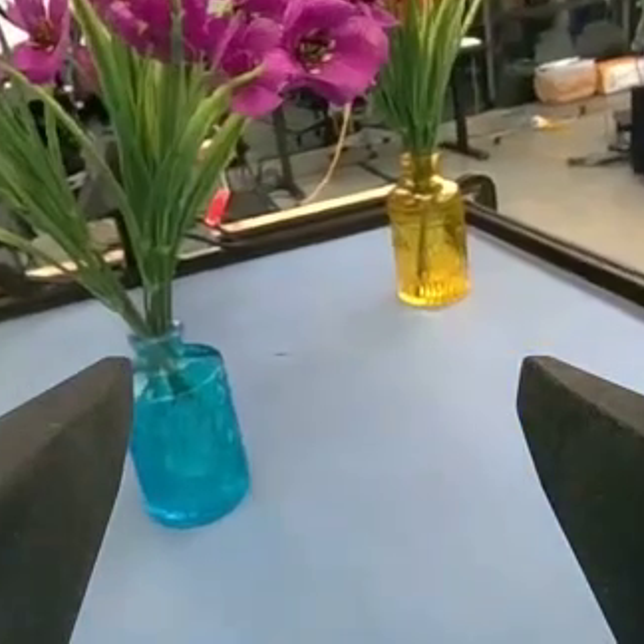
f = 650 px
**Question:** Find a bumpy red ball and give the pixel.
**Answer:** This photo doesn't show any bumpy red ball.

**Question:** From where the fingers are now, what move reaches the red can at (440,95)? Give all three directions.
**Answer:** I can't find the red can in this picture.

